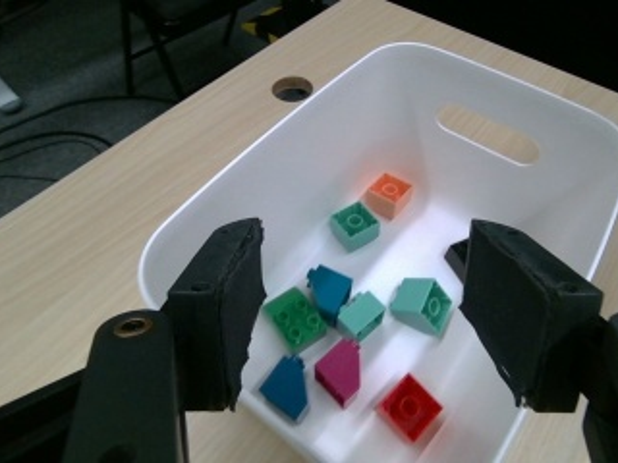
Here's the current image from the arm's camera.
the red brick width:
3.2 cm
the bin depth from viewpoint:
26.6 cm
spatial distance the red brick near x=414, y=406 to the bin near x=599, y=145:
20.8 cm
